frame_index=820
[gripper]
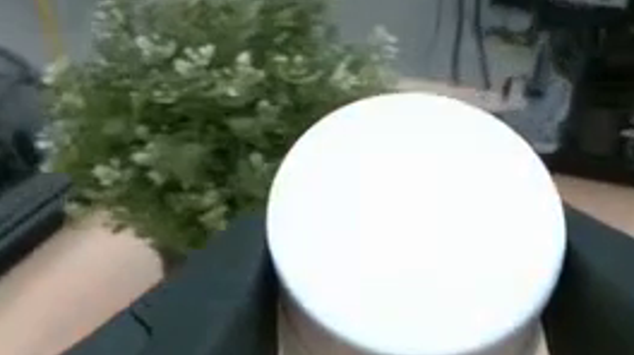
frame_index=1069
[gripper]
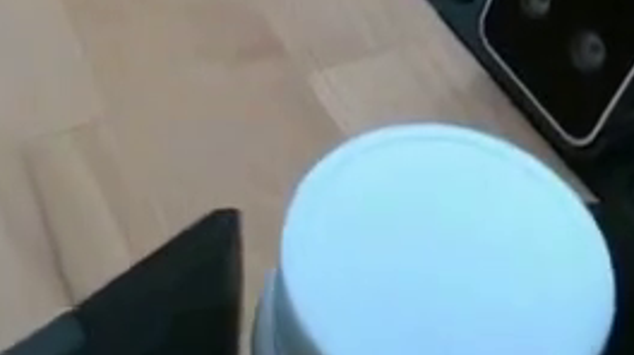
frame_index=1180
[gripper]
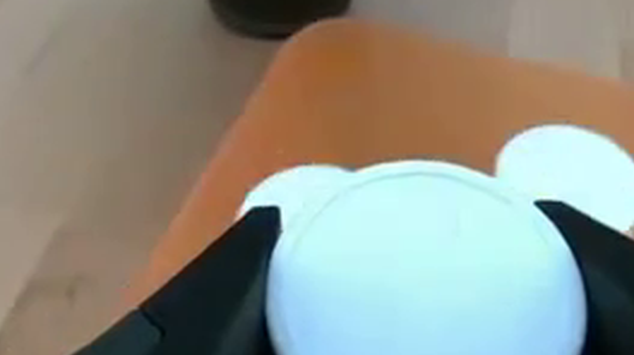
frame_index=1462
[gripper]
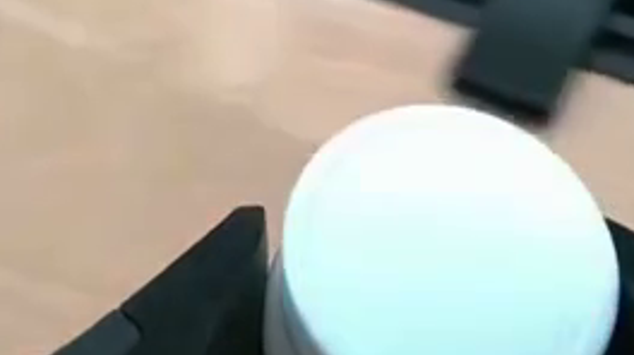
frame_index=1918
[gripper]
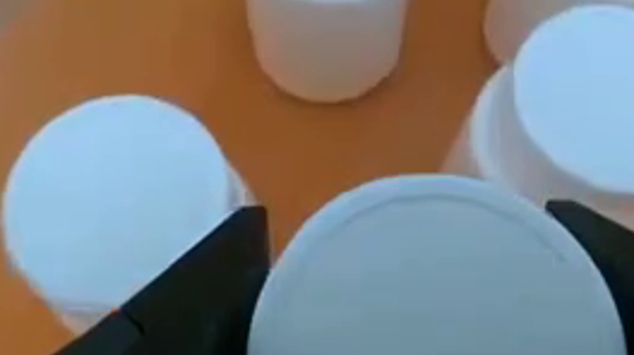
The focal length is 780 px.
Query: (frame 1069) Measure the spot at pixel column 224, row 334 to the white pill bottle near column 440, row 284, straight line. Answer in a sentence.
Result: The distance separating the spot at pixel column 224, row 334 and the white pill bottle near column 440, row 284 is roughly 2.8 cm.
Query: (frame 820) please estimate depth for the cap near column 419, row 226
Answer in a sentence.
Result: The camera depth at the cap near column 419, row 226 is 8.9 cm.
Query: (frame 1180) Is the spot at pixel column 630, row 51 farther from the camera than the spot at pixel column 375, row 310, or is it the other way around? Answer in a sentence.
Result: Ranking the spot at pixel column 630, row 51 and the spot at pixel column 375, row 310 by depth, the farther comes out as the spot at pixel column 630, row 51.
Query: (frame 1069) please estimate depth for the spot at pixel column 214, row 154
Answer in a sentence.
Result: The depth of the spot at pixel column 214, row 154 is 17.7 cm.
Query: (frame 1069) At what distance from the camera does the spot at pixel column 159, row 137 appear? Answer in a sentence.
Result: The spot at pixel column 159, row 137 is at a depth of 17.9 cm.
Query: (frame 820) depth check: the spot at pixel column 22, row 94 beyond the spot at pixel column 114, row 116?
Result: yes
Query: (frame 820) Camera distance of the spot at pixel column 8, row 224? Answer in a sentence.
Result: The picture puts the spot at pixel column 8, row 224 at a depth of 53.8 cm.
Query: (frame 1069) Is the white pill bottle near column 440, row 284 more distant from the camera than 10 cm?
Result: no
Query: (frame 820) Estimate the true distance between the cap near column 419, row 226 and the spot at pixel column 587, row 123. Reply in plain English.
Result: Straight-line distance, the cap near column 419, row 226 to the spot at pixel column 587, row 123: 62.3 cm.
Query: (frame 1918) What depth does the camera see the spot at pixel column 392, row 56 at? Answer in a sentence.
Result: The estimated depth of the spot at pixel column 392, row 56 from the camera is 20.1 cm.
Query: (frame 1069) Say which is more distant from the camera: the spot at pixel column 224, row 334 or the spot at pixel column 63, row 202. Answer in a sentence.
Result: Measured from the camera, the farther of the spot at pixel column 224, row 334 and the spot at pixel column 63, row 202 is the spot at pixel column 63, row 202.
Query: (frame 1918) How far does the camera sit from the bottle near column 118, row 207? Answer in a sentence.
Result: Judging by eye, the bottle near column 118, row 207 is 12.5 cm from the camera.
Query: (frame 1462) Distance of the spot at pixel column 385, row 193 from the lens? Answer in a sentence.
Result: In camera coordinates, the spot at pixel column 385, row 193 has a depth of 8.4 cm.
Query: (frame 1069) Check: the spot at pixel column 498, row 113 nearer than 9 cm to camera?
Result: no
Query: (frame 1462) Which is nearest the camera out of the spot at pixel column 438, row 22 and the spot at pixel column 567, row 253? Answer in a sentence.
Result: Measured from the camera, the closer of the spot at pixel column 438, row 22 and the spot at pixel column 567, row 253 is the spot at pixel column 567, row 253.
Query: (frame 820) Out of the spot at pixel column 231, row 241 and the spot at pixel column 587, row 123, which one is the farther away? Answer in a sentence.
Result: Seen from the camera, of the spot at pixel column 231, row 241 and the spot at pixel column 587, row 123 the further one is the spot at pixel column 587, row 123.
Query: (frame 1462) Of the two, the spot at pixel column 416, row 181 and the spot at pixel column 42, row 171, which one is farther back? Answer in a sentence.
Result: Seen from the camera, of the spot at pixel column 416, row 181 and the spot at pixel column 42, row 171 the further one is the spot at pixel column 42, row 171.
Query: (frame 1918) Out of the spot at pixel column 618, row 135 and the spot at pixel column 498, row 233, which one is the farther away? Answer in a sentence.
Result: Of the pair the spot at pixel column 618, row 135 and the spot at pixel column 498, row 233, the one farther out is the spot at pixel column 618, row 135.
